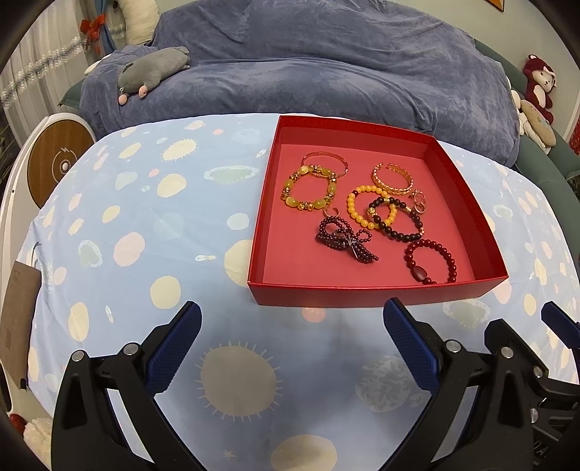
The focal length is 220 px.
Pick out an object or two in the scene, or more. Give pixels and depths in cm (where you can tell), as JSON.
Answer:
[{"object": "grey plush", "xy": [152, 71], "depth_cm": 65.4}, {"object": "gold cuff", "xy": [393, 177], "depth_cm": 27.8}, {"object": "blue-covered sofa", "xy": [308, 72], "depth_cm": 69.8}, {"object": "shallow red box", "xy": [377, 295], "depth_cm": 15.0}, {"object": "thin gold bangle", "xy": [324, 162]}, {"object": "tangled purple strand", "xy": [344, 241]}]

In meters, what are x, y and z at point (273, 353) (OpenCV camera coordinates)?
(-0.014, 0.093, 0.159)

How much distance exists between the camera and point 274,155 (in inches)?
9.58

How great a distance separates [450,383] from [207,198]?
271 millimetres

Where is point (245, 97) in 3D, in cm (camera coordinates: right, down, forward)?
(-16.3, -50.0, 68.7)

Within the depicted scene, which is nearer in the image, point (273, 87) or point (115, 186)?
point (115, 186)

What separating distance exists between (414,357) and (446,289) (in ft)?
0.357

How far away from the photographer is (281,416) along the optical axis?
12.8 cm

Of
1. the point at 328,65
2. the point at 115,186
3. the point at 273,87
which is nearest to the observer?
the point at 115,186

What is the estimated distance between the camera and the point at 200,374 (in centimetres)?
14.5

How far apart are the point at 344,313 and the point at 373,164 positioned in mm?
216

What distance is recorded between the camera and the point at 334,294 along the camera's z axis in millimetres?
149

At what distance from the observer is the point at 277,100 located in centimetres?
69.0

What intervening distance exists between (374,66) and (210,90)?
30.94 inches

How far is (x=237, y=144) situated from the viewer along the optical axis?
0.320m

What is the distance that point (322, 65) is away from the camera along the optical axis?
75.6 centimetres

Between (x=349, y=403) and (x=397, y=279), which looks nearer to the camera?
(x=349, y=403)

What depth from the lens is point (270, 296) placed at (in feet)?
0.521
